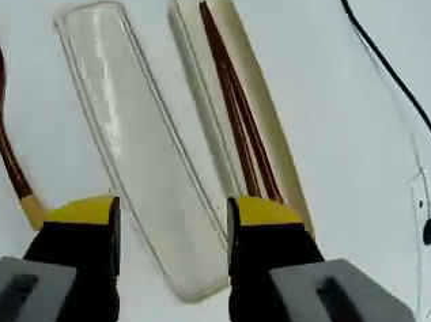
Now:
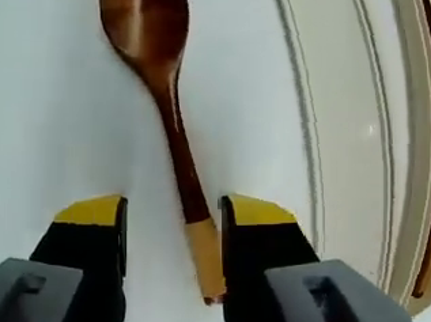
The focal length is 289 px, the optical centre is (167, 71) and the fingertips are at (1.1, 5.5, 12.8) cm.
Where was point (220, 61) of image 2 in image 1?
[31, 93]
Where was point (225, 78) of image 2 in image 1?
[31, 104]
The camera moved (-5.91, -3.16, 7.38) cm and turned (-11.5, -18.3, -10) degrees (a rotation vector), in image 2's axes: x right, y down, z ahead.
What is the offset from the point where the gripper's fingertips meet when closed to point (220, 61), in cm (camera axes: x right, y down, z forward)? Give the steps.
Same point in image 1: (31, 93)
Lens distortion: too large to triangulate
Estimated depth ~ 13.4 cm
Right of the camera = (x - centre x) * depth / focal length = (220 - 167) * 13.4 / 289 = 2.5 cm
Down from the camera = (y - centre y) * depth / focal length = (61 - 71) * 13.4 / 289 = -0.5 cm
Offset = (right, down, depth) - fingertips = (2.5, -0.5, 13.4) - (1.1, 5.5, 12.8) = (1.4, -6.0, 0.6) cm
Between the fingers? no
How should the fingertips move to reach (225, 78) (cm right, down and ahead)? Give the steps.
Same point in image 1: (31, 104)
Lens distortion: too large to triangulate
Estimated depth ~ 13.3 cm
Right of the camera = (x - centre x) * depth / focal length = (225 - 167) * 13.3 / 289 = 2.7 cm
Down from the camera = (y - centre y) * depth / focal length = (78 - 71) * 13.3 / 289 = 0.3 cm
Offset = (right, down, depth) - fingertips = (2.7, 0.3, 13.3) - (1.1, 5.5, 12.8) = (1.6, -5.2, 0.5) cm
Between the fingers? no
